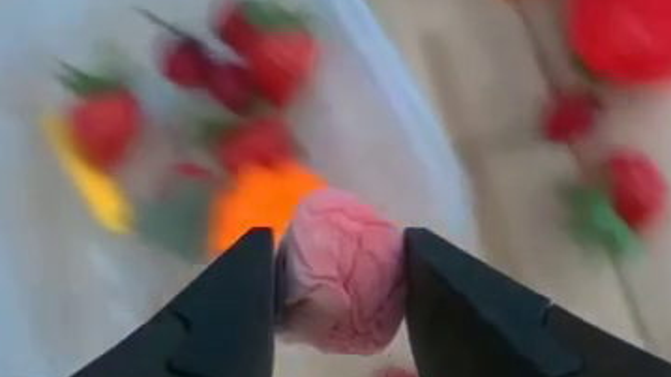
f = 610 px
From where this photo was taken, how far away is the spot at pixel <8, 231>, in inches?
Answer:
Around 10.9 in
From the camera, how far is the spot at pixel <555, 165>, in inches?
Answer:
Around 9.7 in
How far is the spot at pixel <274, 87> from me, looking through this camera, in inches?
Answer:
Around 9.8 in
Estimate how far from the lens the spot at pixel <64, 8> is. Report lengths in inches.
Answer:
Around 9.3 in
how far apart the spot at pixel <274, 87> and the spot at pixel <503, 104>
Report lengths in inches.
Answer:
Around 3.7 in
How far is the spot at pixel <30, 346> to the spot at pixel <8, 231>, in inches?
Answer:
Around 2.1 in
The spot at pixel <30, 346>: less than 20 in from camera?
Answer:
Yes
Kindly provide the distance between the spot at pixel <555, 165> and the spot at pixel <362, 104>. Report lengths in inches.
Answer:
Around 3.2 in
